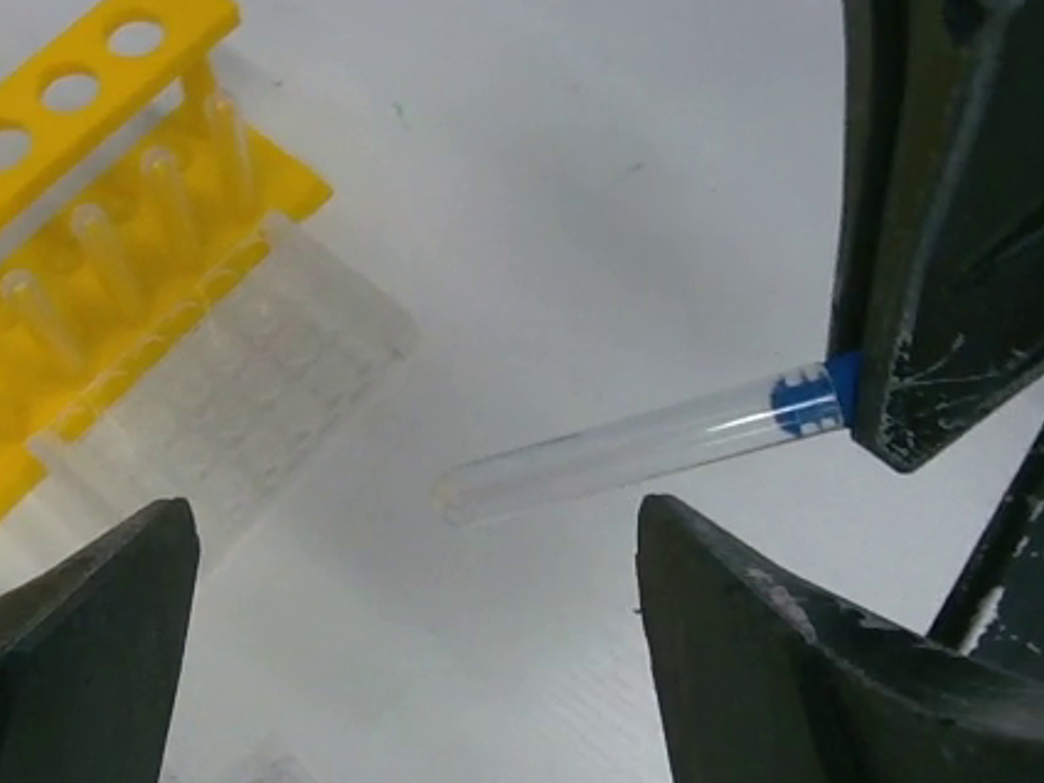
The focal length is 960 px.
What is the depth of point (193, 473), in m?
0.38
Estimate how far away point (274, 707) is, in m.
0.35
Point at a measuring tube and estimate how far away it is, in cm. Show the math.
Position in the image: (808, 402)
Edges: (442, 507), (856, 387)
Apparent span = √((856 − 442)² + (507 − 387)²) = 431 px
Real span ≈ 7.7 cm
Depth = focal length × real span ÷ apparent span = 960 × 7.7 ÷ 431 = 17.2 cm
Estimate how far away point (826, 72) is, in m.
0.47
